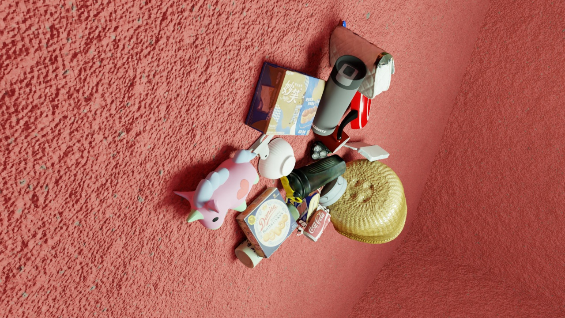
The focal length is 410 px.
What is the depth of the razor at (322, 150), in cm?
131.3
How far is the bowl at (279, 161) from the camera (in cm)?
110.7
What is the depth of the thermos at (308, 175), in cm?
125.4
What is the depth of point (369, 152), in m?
1.52
